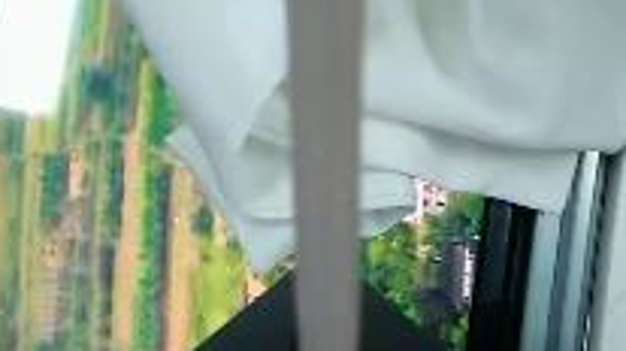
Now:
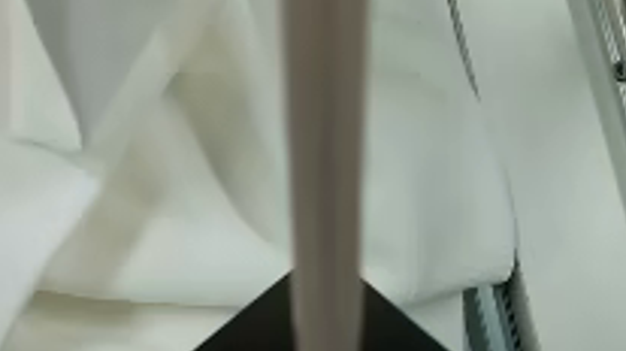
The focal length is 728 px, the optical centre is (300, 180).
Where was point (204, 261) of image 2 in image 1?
[402, 62]
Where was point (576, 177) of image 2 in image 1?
out of view
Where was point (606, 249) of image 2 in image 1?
out of view
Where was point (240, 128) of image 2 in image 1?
out of view
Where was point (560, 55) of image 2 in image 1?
out of view
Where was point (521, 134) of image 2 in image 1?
out of view
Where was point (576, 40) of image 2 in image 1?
out of view
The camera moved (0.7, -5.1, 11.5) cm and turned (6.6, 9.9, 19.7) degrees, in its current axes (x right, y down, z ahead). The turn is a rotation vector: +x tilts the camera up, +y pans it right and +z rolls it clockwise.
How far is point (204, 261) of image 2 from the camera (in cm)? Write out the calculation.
Same point in image 1: (402, 62)
Lens distortion: small
Corrected for the turn = (402, 62) rotated by (-6.6, -9.9, -19.7) degrees = (247, 140)
Disparity in y = 140 - 261 = -121 px
Pixels from centre = 140 - 180 = -40 px
Depth = (focal length × move down - pixels from centre × move ahead) / disparity = (728 × (-5.1) - (-40) × 11.5) / (-121) = (-3712.8 - (-460)) / (-121) = -3252.8 / (-121) = 26.9 cm
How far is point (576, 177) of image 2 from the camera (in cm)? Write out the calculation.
Same point in image 1: out of view, so can't triangulate
Estimated depth ≈ 33.7 cm
